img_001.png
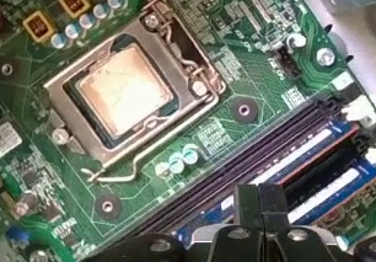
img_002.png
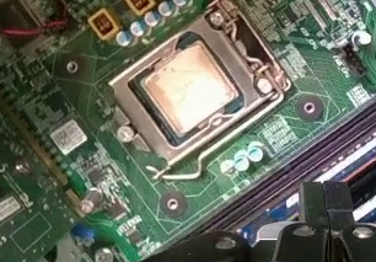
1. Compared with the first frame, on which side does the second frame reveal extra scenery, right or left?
left
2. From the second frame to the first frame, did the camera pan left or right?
right
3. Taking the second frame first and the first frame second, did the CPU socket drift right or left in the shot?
left
